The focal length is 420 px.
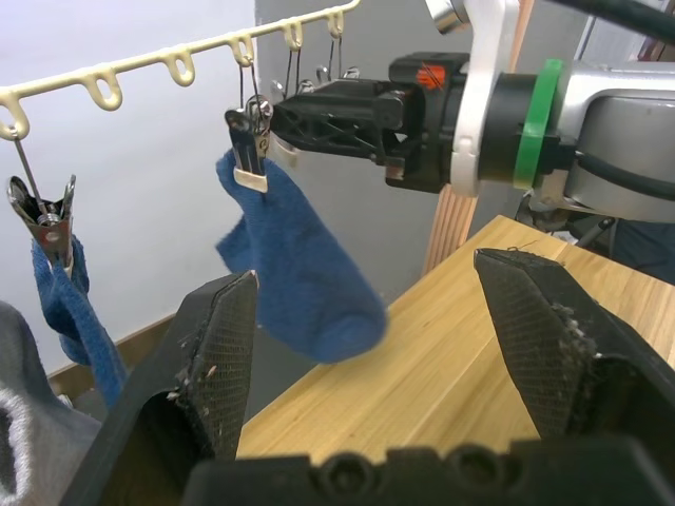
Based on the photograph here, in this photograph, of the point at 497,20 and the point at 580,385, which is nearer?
the point at 580,385

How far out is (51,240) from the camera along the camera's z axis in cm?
16.5

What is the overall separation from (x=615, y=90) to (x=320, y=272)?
192mm

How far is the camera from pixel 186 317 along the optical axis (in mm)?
76

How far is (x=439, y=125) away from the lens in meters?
0.189

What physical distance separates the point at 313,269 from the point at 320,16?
15.1 cm

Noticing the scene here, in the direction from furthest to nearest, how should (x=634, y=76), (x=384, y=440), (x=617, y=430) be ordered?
(x=384, y=440), (x=634, y=76), (x=617, y=430)

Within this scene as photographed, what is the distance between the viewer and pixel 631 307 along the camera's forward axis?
1.453 ft

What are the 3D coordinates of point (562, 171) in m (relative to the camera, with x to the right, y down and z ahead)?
(0.096, -0.034, 0.180)

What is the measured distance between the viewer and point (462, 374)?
0.370 m

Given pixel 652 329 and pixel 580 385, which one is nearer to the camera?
pixel 580 385

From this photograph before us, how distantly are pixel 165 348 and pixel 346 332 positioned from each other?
0.260 metres

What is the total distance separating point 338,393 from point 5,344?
23.8cm

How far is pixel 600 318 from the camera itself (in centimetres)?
6.8

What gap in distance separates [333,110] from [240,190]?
79mm

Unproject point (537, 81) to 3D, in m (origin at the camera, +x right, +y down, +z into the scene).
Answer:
(0.082, -0.070, 0.172)

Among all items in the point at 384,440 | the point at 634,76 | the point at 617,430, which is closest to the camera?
the point at 617,430

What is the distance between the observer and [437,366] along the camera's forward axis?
0.375 meters

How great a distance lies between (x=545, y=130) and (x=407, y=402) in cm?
25.1

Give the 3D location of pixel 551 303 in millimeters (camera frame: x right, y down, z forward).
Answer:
(37, 9, 72)

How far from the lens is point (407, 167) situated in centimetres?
19.8

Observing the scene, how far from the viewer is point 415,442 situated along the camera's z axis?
1.042 feet

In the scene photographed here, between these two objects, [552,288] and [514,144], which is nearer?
[552,288]
